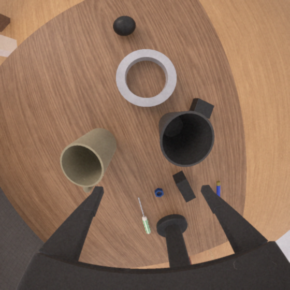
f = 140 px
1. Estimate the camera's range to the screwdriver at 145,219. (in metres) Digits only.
0.340
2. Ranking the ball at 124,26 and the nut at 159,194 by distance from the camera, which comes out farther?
nut
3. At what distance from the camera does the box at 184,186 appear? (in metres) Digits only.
0.279
